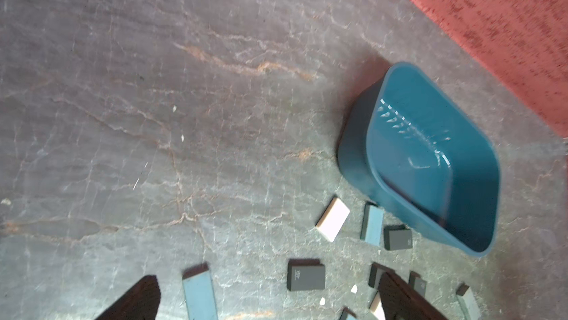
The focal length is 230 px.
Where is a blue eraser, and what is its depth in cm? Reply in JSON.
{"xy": [199, 300], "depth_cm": 20.7}
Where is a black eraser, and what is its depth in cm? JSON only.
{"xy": [306, 275], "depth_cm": 25.0}
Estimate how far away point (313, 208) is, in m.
0.28
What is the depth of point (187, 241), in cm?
21.8
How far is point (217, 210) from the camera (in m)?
0.23
